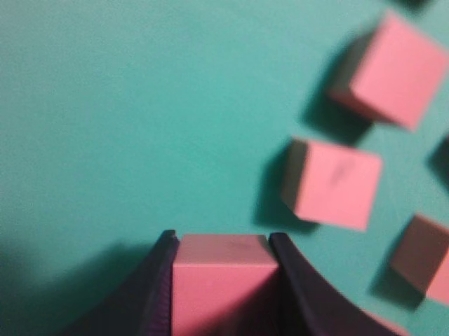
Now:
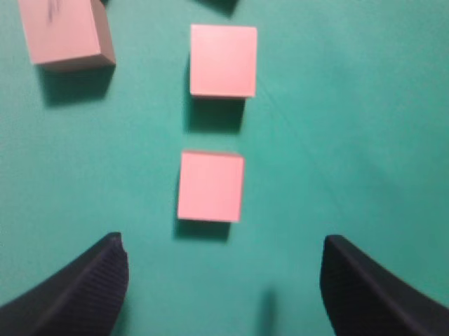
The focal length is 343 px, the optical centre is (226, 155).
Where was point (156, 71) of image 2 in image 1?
hidden
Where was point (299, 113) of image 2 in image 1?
out of view
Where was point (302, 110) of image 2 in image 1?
out of view
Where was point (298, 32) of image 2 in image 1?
out of view
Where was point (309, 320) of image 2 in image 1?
out of view
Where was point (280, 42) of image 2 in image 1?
out of view
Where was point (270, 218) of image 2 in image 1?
out of view
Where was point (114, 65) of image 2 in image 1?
hidden
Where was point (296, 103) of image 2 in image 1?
out of view
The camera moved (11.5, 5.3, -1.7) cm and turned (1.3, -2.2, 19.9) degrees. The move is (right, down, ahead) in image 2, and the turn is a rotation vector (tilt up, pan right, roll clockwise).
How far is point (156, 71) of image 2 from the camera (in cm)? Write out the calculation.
Same point in image 1: hidden, so can't triangulate
Depth by eye ≈ 18.2 cm
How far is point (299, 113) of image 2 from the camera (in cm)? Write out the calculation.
Same point in image 1: out of view, so can't triangulate
Depth by eye ≈ 19.1 cm
